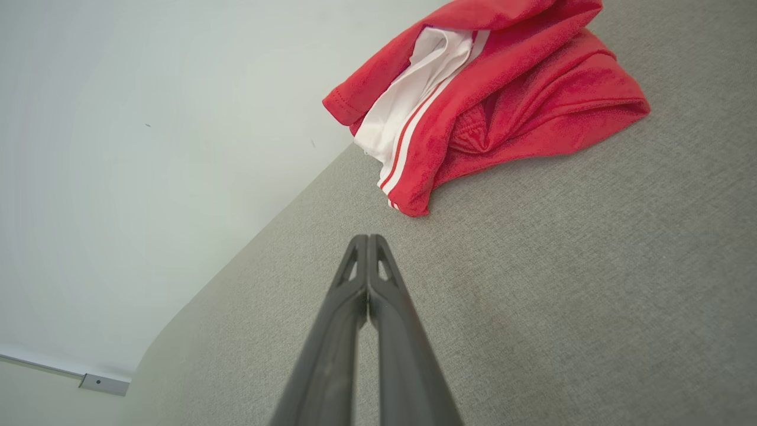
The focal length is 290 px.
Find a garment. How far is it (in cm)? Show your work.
Location: (495, 86)
Opposite edges: (362, 147), (597, 38)
Size in pixels = sqrt((597 - 362)^2 + (147 - 38)^2) = 259 px
Real size ≈ 17.4 cm
Distance = focal length * real size / size in pixels = 290 * 17.4 / 259 = 19.5 cm
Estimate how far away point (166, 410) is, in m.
0.375
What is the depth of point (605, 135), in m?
0.173
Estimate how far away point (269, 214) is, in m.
0.678
